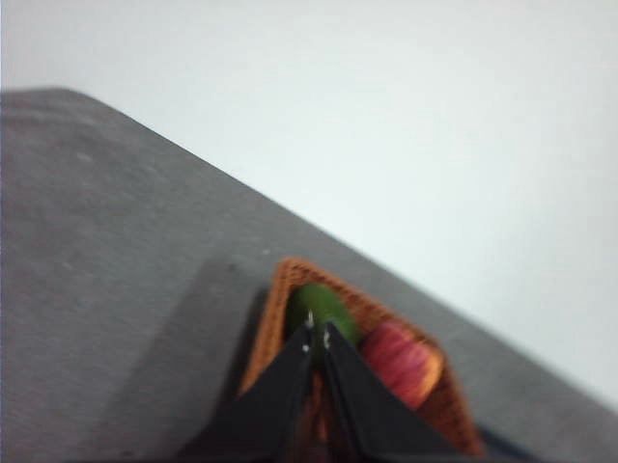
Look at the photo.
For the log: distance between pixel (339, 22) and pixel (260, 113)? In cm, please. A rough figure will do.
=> 18
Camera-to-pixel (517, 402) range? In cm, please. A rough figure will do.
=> 62
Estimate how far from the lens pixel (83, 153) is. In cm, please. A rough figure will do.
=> 52
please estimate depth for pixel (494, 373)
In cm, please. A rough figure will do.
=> 66
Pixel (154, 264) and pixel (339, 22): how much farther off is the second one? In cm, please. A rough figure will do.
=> 24
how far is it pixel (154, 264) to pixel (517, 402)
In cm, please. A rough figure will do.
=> 52
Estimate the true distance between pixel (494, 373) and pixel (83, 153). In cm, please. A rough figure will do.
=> 64
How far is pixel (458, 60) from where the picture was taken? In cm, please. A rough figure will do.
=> 67
